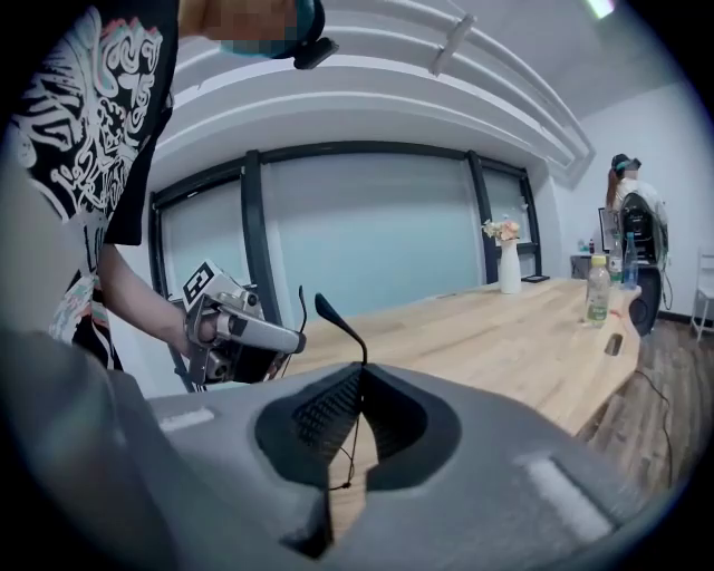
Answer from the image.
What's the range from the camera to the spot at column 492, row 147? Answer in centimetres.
Close to 102.0 centimetres.

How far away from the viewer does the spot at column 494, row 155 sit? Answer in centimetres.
113.7 centimetres.

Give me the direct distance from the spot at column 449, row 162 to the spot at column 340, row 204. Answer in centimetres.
103.8 centimetres or so.

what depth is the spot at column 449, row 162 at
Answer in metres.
1.189 metres from the camera.

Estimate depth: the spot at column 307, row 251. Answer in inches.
Approximately 41.4 inches.

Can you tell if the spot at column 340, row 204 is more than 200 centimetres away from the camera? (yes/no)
No

